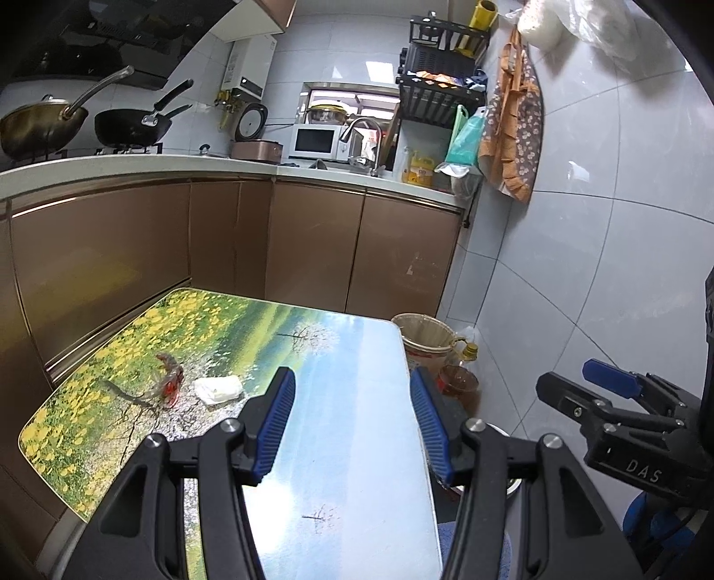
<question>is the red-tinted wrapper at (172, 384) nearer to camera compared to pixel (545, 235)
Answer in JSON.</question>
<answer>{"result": true}</answer>
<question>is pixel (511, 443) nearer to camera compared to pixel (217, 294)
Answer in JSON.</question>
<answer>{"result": true}</answer>
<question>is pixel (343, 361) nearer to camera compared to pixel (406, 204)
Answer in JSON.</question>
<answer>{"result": true}</answer>
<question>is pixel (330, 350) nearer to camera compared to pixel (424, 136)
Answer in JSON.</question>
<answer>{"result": true}</answer>
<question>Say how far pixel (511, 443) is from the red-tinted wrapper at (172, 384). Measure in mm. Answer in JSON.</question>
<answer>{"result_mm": 403}</answer>
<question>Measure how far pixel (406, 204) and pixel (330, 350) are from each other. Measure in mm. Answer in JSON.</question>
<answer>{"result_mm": 867}</answer>
